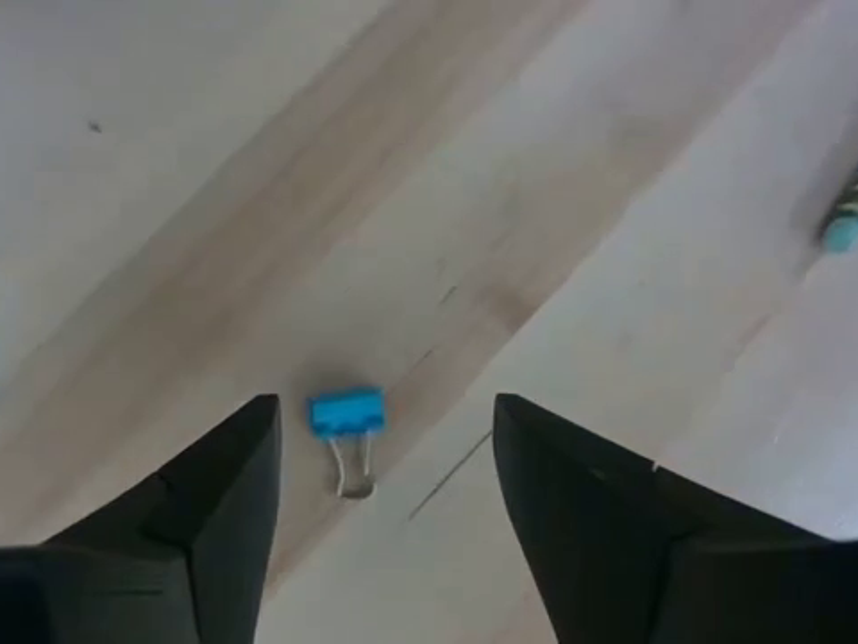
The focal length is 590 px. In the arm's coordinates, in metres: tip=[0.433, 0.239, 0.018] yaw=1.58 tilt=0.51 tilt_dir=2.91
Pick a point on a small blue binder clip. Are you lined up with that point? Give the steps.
Small blue binder clip: at (345, 412)
Spot straight below the gripper: (380, 416)
Gap right in the image ≈ -0.007 m
Gap up in the image ≈ 0.001 m
Image right, in the arm's axes = (cos(yaw), sin(yaw)) = (cos(1.58), sin(1.58)) = (-0.009, 1.000)
Image up, in the arm's axes = (-sin(yaw), cos(yaw)) = (-1.000, -0.009)
Move = gap right × image right + gap up × image up = -0.007 × (-0.009, 1.000) + 0.001 × (-1.000, -0.009) = (-0.001, -0.007) m
Target = tip + move = (0.433, 0.239) + (-0.001, -0.007) = (0.432, 0.232) m
Distance to move = √((-0.001)² + (-0.007)²) = 0.007 m
Lined up (within 0.02 m)? 0.007 < 0.02, so yes
